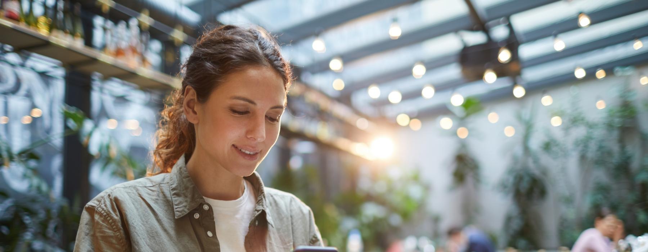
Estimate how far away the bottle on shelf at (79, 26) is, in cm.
342.0
